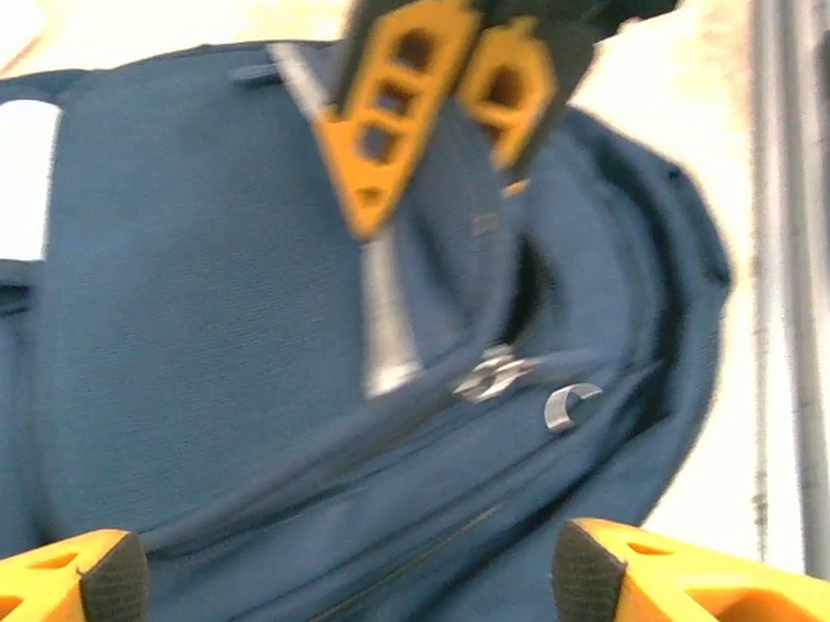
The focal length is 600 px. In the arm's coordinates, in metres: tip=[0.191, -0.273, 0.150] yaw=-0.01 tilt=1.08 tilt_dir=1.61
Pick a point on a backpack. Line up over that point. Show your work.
Backpack: at (114, 315)
Spot straight below the gripper: (370, 618)
Error right in the image ≈ -0.078 m
Error up in the image ≈ 0.086 m
Image right, in the arm's axes = (cos(yaw), sin(yaw)) = (cos(-0.01), sin(-0.01)) = (1.000, -0.010)
Image up, in the arm's axes = (-sin(yaw), cos(yaw)) = (0.010, 1.000)
Move = error right × image right + error up × image up = -0.078 × (1.000, -0.010) + 0.086 × (0.010, 1.000) = (-0.077, 0.087) m
Goal = tip + move = (0.191, -0.273) + (-0.077, 0.087) = (0.114, -0.186) m
Distance to move = √((-0.077)² + 0.087²) = 0.116 m
Lined up before the move (within 0.02 m)? 0.116 ≥ 0.02, so no
